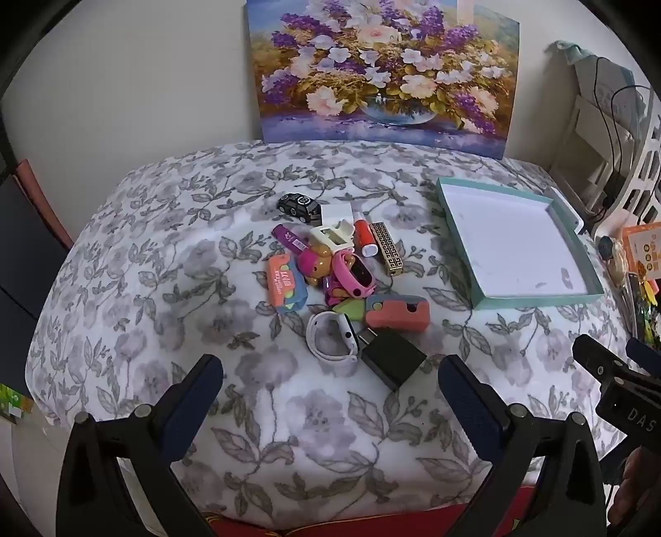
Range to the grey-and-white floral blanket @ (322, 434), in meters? 0.210 meters.
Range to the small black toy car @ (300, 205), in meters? 0.348 meters.
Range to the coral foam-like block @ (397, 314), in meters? 0.255 meters.
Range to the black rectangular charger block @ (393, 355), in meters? 0.225 meters.
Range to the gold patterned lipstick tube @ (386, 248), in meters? 0.310 meters.
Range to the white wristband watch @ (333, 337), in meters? 0.266 meters.
